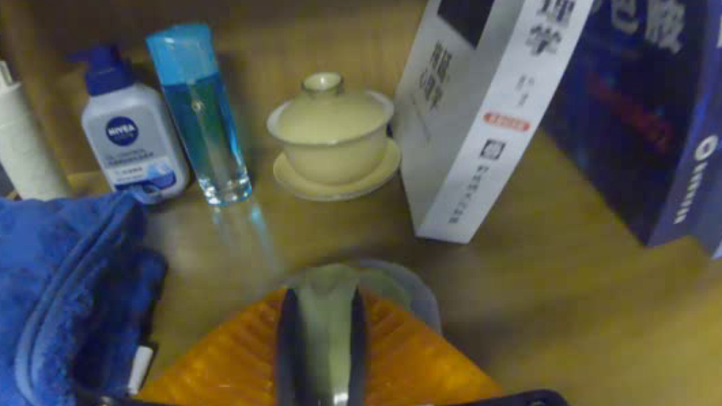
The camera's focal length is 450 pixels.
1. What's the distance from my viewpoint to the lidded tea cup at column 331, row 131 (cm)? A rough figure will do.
That's 25 centimetres.
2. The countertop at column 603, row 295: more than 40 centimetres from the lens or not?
No.
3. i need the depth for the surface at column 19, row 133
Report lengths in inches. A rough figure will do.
Around 10 inches.
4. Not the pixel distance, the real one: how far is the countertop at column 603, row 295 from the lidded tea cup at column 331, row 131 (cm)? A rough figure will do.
~18 centimetres
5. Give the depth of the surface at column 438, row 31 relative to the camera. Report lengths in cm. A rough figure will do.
27 centimetres or so.
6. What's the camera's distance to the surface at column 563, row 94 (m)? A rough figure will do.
Approximately 0.28 metres.
